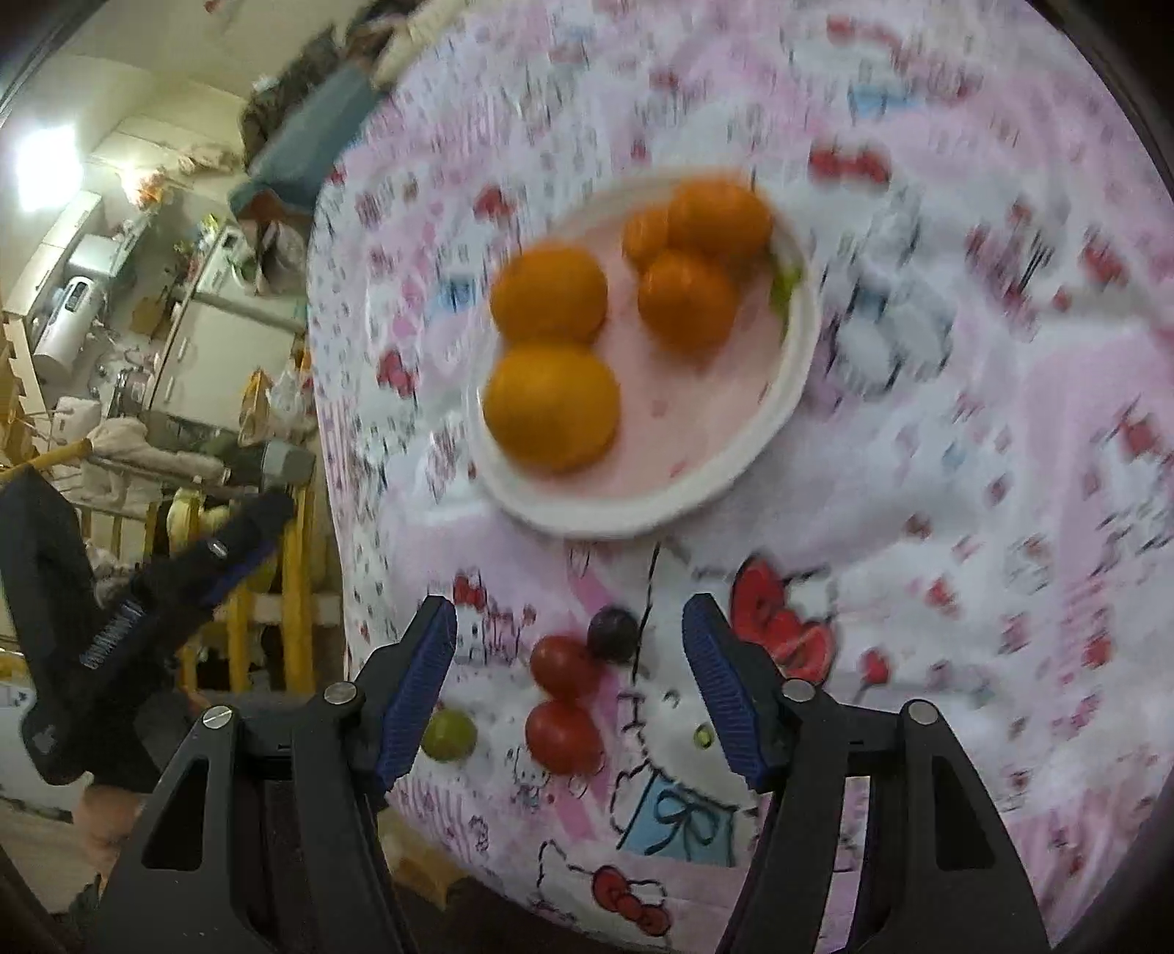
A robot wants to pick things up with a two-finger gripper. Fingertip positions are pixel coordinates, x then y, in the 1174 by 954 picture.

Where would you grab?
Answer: [[505, 692], [623, 788]]

